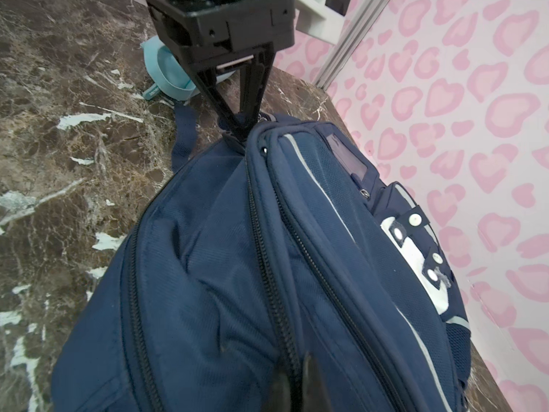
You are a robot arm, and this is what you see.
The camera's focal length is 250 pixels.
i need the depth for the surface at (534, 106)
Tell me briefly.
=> Maybe 37.5 cm.
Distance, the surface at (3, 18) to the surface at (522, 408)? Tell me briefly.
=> Straight line: 84.9 cm.
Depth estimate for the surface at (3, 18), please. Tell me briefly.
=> Depth: 27.9 cm.
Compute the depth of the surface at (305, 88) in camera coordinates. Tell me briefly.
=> I'd say 62.2 cm.
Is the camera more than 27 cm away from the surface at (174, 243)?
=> No
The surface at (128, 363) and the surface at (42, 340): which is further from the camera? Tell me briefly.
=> The surface at (42, 340) lies farther out.
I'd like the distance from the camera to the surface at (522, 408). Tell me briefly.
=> Roughly 36.6 cm from the viewpoint.
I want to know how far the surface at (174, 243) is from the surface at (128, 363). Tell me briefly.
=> Around 5.9 cm.
